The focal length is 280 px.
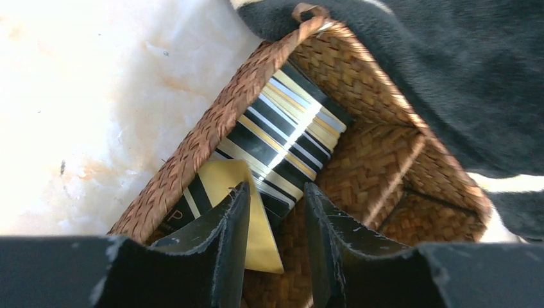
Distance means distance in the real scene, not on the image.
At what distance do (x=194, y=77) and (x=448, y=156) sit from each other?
0.165 meters

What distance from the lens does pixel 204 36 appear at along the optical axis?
178 millimetres

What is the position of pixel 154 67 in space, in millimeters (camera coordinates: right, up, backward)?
(-76, 54, -171)

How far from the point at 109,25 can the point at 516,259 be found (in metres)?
0.198

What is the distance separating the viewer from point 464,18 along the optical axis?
4.87 inches

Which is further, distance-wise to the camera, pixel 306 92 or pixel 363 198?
pixel 306 92

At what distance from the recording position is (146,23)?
16.5 centimetres

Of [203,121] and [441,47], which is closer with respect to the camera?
[441,47]

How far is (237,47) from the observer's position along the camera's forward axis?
18.6 cm

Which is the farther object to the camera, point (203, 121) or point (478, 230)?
point (478, 230)

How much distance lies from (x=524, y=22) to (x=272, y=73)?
4.16 inches

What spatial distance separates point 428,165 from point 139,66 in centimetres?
20.2

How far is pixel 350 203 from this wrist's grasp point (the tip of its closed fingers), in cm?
4.9

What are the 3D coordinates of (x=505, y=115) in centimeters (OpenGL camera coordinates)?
(11.0, 1.8, -13.2)

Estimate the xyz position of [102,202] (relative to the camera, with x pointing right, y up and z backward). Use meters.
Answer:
(-0.110, -0.030, -0.173)

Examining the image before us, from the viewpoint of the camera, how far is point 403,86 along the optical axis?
142mm

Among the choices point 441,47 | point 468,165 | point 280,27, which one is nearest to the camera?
point 441,47

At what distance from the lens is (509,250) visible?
0.109 ft

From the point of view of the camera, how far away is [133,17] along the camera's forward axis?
16.2cm

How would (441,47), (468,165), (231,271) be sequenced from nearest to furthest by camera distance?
1. (231,271)
2. (441,47)
3. (468,165)

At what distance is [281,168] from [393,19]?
0.111 m

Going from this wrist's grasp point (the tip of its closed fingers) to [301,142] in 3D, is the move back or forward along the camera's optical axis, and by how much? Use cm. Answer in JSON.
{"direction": "forward", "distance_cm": 4.7}

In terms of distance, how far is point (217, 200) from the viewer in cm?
17.5

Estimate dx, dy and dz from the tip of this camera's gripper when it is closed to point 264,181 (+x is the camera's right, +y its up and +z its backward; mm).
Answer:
(-8, 0, -42)

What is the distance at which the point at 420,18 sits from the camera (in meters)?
0.134

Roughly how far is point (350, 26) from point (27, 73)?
0.174 metres

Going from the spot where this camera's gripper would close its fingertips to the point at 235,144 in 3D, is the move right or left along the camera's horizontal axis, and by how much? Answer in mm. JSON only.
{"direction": "left", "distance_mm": 26}
